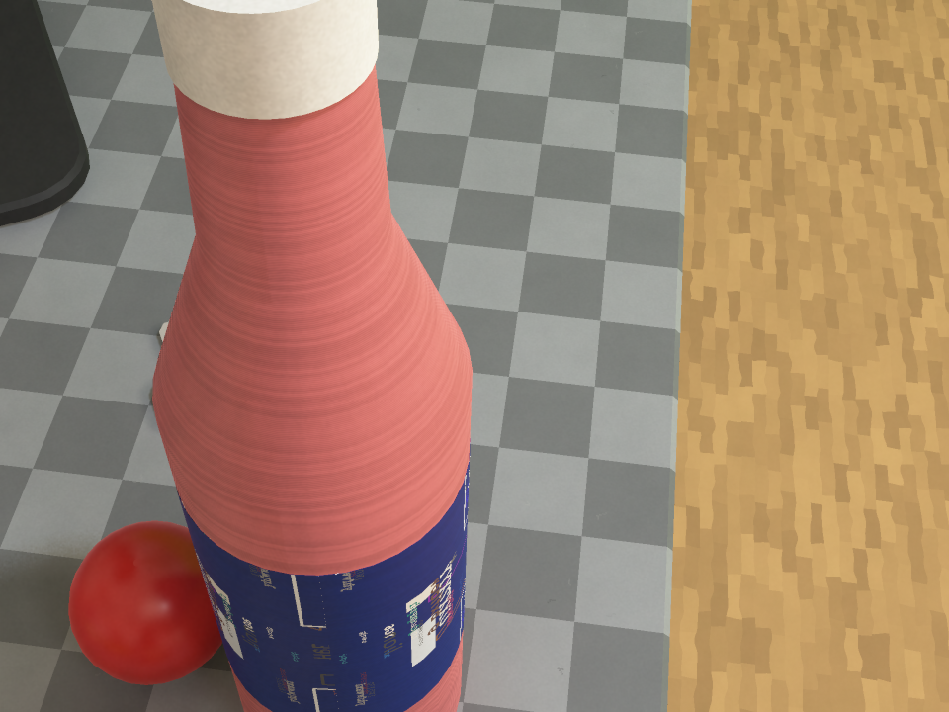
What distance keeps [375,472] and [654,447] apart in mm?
193

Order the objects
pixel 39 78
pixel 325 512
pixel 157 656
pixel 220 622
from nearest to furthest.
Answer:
pixel 325 512 → pixel 220 622 → pixel 157 656 → pixel 39 78

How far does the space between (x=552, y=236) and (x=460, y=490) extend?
215 mm

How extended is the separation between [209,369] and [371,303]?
0.099 feet

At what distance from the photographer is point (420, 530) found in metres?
0.240

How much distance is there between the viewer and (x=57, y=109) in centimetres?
47.3

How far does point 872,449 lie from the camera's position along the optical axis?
3.743 feet

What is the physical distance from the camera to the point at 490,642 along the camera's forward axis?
354 mm

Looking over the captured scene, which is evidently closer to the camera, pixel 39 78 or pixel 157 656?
pixel 157 656

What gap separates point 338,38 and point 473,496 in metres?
0.236

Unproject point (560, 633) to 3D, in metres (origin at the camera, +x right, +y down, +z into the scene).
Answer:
(0.024, 0.078, 0.356)

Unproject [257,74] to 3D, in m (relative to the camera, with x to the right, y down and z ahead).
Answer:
(-0.028, -0.036, 0.163)

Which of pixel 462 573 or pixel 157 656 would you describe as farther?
pixel 157 656

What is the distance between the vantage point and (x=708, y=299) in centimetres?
124.8

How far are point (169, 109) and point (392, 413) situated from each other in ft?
1.022

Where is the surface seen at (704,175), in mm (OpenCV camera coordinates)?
(247, -194, 1357)

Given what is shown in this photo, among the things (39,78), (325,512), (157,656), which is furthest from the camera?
(39,78)

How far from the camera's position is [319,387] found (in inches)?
8.12

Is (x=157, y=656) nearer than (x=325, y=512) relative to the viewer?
No

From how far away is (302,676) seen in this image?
10.80 inches

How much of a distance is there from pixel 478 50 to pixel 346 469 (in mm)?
333

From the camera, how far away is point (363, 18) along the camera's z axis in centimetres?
16.7

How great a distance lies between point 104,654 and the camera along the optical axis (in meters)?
0.319
